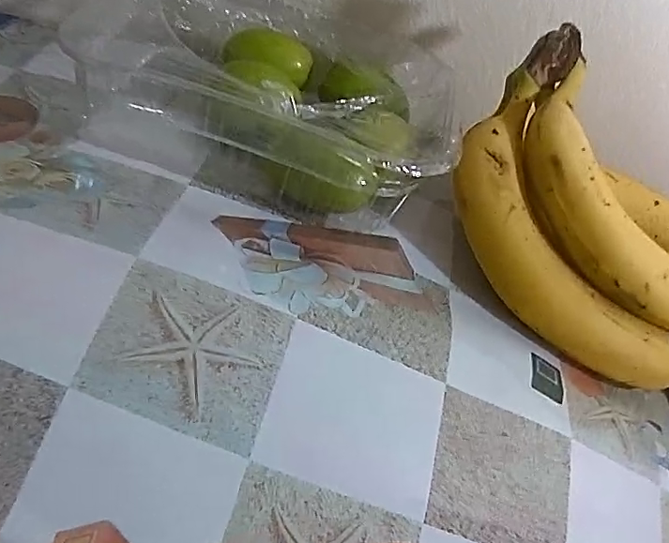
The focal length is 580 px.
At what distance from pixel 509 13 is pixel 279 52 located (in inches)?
5.56

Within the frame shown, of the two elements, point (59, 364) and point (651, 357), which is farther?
point (651, 357)

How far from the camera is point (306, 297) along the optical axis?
0.235 m

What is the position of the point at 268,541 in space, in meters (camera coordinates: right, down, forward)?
(-0.019, 0.085, 0.167)

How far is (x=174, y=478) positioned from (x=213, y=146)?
0.180m

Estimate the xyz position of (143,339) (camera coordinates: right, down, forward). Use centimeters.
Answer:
(-6.8, 2.3, 19.6)

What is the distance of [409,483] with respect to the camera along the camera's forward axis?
197 millimetres

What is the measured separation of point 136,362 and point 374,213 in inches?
5.95

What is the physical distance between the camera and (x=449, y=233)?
1.008 ft

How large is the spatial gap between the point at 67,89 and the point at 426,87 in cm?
20.2

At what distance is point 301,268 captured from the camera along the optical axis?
0.246 meters

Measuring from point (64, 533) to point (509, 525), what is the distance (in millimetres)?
162

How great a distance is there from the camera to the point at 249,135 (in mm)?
245

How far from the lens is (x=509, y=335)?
0.269 metres

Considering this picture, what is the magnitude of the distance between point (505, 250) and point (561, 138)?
6.3 cm

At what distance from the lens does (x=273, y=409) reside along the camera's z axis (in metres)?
0.198

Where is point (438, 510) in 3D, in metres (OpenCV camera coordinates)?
(0.040, 0.084, 0.194)

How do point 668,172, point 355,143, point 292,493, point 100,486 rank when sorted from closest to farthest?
point 100,486 < point 292,493 < point 355,143 < point 668,172

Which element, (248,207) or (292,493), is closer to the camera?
(292,493)

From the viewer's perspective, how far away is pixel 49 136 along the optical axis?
0.855 ft

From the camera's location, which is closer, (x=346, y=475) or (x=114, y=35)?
(x=346, y=475)

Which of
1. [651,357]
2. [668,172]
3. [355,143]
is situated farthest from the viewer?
[668,172]

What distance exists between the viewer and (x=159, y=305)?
20.8 centimetres
